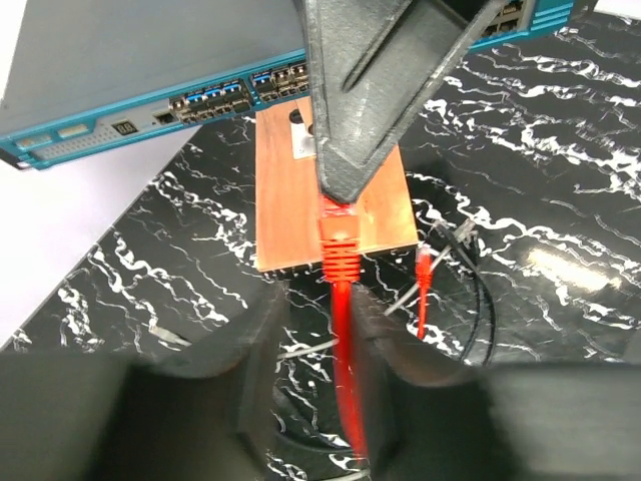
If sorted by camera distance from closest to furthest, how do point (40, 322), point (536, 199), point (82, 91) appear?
point (82, 91)
point (536, 199)
point (40, 322)

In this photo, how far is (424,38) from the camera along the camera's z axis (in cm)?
12.8

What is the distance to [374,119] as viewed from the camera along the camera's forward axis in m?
0.13

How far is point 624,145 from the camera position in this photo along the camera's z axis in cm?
49.6

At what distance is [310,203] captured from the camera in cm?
56.3

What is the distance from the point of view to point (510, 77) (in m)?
0.58

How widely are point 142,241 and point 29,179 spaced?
6.76 inches

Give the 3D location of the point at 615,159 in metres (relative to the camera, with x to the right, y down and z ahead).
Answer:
(0.373, -0.107, 0.491)

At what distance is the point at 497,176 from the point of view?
52.2 cm

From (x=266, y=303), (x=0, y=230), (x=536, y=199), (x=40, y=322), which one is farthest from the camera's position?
(x=40, y=322)

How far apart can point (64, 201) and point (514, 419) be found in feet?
2.28

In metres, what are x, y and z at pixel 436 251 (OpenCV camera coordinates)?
(0.147, 0.009, 0.501)

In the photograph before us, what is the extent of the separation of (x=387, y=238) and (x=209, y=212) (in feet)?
0.94

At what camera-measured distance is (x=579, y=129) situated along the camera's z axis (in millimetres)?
520

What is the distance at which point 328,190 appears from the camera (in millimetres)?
130

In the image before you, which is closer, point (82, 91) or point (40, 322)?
point (82, 91)

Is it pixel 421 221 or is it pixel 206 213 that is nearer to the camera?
pixel 421 221

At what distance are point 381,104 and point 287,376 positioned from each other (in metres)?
0.42

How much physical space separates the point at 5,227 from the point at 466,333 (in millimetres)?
632

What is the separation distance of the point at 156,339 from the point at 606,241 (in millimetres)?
593

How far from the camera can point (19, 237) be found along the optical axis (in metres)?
0.56

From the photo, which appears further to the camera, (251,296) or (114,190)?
(114,190)

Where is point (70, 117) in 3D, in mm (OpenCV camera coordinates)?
(-192, -96, 294)
